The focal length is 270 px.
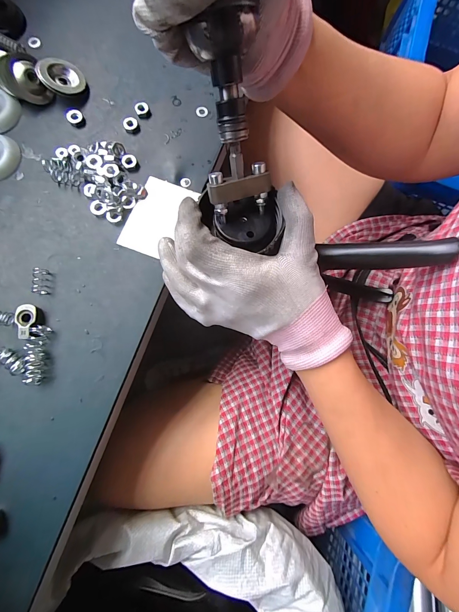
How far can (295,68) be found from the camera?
186mm

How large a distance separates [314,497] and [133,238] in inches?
13.80

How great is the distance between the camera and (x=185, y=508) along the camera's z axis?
1.015 ft

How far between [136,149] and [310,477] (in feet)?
1.295

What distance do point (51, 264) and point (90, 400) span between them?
12.6 centimetres

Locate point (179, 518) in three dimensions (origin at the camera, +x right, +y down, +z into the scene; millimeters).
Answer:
(-54, 229, 294)

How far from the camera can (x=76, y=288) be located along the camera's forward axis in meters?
0.243

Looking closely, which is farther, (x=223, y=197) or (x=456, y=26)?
(x=456, y=26)

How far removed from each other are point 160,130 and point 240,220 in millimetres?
154

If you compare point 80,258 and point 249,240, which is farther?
point 80,258

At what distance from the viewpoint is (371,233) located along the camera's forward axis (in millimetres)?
351

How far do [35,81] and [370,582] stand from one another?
2.188 feet

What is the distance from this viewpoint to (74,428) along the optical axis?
0.221 meters

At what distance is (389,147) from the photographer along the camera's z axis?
264 millimetres

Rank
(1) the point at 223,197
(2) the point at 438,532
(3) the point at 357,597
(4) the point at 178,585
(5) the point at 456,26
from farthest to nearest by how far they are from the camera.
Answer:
(5) the point at 456,26 > (3) the point at 357,597 > (4) the point at 178,585 > (2) the point at 438,532 > (1) the point at 223,197

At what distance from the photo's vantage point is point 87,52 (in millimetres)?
287

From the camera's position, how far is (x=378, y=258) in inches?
8.21

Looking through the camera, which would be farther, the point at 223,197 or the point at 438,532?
the point at 438,532

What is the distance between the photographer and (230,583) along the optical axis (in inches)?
10.55

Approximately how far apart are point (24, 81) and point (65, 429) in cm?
31.8

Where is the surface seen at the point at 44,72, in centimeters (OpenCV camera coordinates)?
(-17.7, -22.3, 26.1)

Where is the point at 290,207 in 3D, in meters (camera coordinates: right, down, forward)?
(0.042, -0.068, 0.189)

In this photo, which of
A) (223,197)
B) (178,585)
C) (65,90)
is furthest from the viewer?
(178,585)
